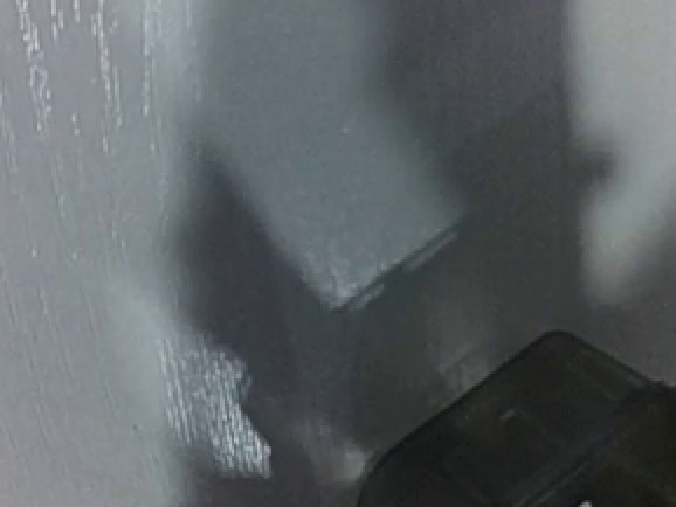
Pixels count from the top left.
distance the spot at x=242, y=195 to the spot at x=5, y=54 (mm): 27
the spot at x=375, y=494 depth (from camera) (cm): 9.2
